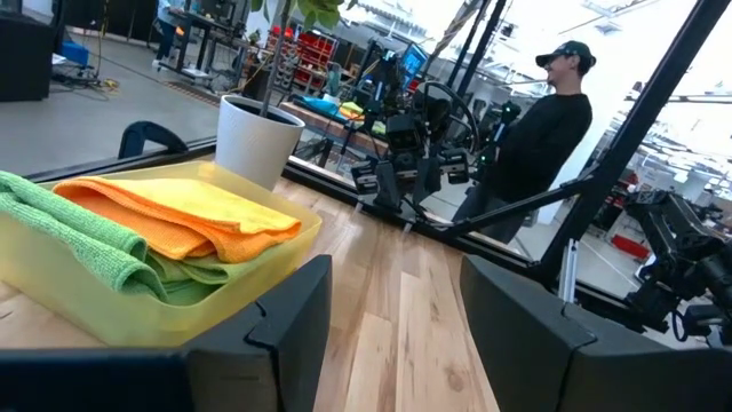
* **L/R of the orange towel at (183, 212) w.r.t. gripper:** left
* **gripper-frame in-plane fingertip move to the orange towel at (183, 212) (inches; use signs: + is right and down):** (-6.1, 1.8)
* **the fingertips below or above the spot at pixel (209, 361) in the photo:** above
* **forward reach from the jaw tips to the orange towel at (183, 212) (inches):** 6.8
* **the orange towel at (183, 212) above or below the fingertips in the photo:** above
